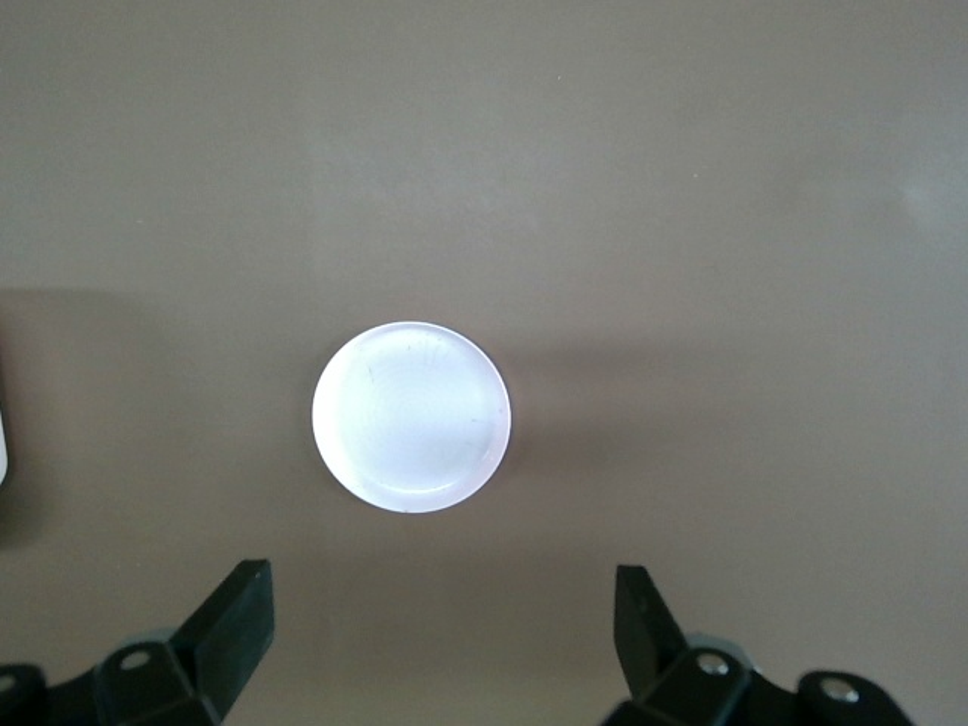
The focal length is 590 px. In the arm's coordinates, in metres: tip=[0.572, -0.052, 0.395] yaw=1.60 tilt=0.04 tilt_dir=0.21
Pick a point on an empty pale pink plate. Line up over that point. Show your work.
Empty pale pink plate: at (412, 416)
Where the gripper would land: (469, 366)
Error right in the image ≈ -0.055 m
Error up in the image ≈ -0.047 m
Image right, in the arm's axes = (cos(yaw), sin(yaw)) = (cos(1.60), sin(1.60)) = (-0.029, 1.000)
Image up, in the arm's axes = (-sin(yaw), cos(yaw)) = (-1.000, -0.029)
Move = error right * image right + error up * image up = -0.055 * (-0.029, 1.000) + (-0.047) * (-1.000, -0.029) = (0.049, -0.054) m
Goal = tip + move = (0.572, -0.052) + (0.049, -0.054) = (0.621, -0.106) m
Distance to move = sqrt(0.049^2 + (-0.054)^2) = 0.073 m
Lined up before moving (within 0.02 m)? 0.073 >= 0.02, so no
